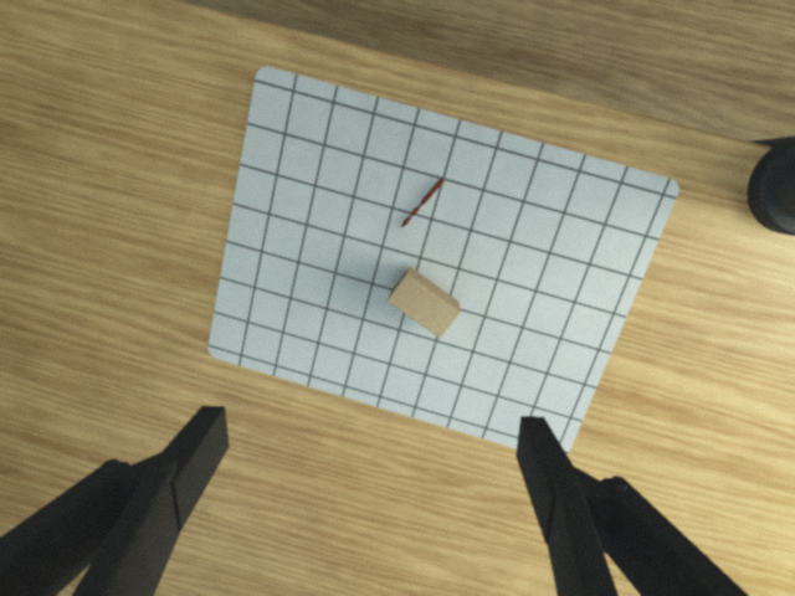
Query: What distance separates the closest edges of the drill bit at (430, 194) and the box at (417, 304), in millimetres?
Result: 40 mm
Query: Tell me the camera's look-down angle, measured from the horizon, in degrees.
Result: 75 deg
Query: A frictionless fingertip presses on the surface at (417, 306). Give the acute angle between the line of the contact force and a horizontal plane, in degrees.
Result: 90 deg
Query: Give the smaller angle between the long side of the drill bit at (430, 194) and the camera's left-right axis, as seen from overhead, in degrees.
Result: 49 deg
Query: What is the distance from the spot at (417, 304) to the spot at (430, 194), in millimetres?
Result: 109 mm
